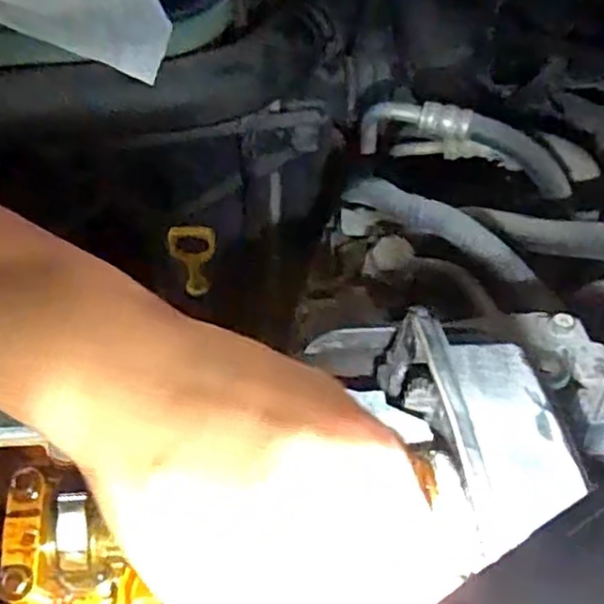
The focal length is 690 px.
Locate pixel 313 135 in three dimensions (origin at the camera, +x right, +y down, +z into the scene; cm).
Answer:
(0.6, -13.1, 56.0)

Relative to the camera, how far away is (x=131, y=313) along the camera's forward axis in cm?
22.2

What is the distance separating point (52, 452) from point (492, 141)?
1.146 ft

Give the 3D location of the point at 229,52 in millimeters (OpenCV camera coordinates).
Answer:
(-47, -155, 437)

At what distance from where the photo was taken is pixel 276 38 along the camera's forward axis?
43.7 centimetres

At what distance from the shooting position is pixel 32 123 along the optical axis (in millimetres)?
447

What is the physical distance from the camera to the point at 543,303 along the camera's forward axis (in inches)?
16.07

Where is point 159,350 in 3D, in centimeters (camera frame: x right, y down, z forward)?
(-4.6, 1.6, 21.6)

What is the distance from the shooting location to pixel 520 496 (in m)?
0.24

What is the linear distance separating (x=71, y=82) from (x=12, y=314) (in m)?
0.27

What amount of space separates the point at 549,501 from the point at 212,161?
401mm

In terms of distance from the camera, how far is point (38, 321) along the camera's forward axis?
213 millimetres

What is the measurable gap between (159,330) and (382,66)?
15.68 inches

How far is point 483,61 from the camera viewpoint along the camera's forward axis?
0.55 m

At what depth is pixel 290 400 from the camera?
0.655 ft

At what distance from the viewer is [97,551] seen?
28.3 centimetres
